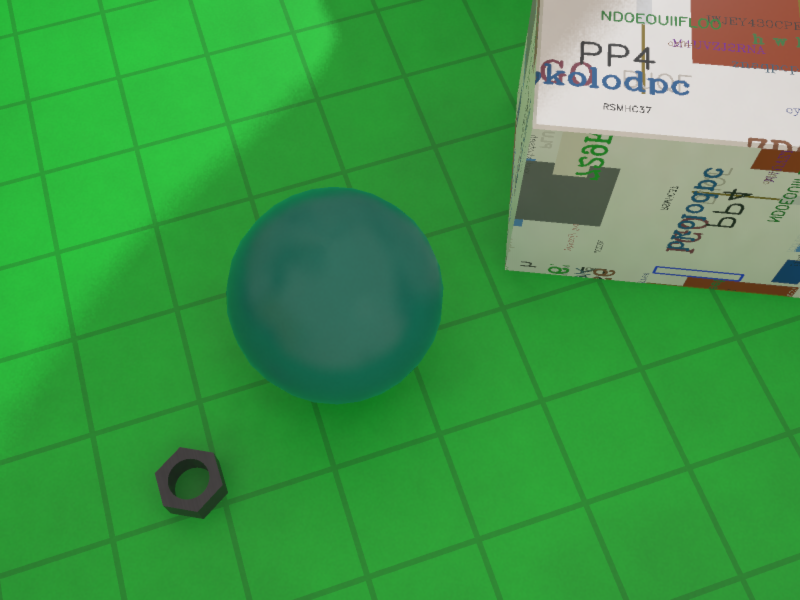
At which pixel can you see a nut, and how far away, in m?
(177, 468), 0.249 m

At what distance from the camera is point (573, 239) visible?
0.851ft

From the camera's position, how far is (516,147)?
0.281m

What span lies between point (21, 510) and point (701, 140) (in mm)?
198

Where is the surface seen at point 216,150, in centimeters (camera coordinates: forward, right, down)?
(30.1, -5.9, -4.8)

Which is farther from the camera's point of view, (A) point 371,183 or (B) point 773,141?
(A) point 371,183

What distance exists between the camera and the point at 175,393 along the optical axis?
0.866 feet

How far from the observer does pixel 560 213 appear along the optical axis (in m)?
0.248

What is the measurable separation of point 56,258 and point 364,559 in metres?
0.131

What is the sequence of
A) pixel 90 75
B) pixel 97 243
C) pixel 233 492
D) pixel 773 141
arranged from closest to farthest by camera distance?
pixel 773 141 < pixel 233 492 < pixel 97 243 < pixel 90 75

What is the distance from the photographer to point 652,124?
0.709 feet

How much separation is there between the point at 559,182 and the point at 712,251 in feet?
0.175

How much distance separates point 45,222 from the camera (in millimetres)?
289

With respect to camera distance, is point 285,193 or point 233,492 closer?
point 233,492

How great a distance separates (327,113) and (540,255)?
89 mm

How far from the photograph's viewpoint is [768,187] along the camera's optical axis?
0.745 feet

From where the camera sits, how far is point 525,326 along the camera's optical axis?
10.72 inches

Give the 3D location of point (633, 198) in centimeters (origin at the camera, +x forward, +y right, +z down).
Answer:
(23.8, 6.0, -2.6)
